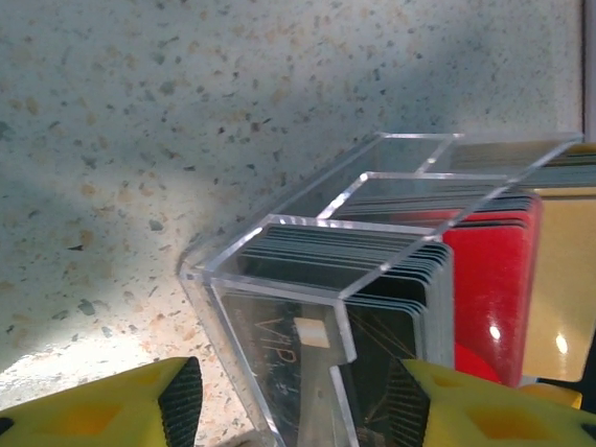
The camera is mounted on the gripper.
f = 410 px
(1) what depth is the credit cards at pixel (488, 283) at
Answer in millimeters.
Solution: 121 mm
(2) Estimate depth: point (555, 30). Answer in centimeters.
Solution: 25.9 cm
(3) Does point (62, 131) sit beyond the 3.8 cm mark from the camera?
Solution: Yes
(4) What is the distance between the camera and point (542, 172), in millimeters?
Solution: 129 mm
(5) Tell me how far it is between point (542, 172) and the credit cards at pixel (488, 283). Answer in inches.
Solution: 1.6 in
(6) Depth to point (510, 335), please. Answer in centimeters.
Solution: 12.9 cm
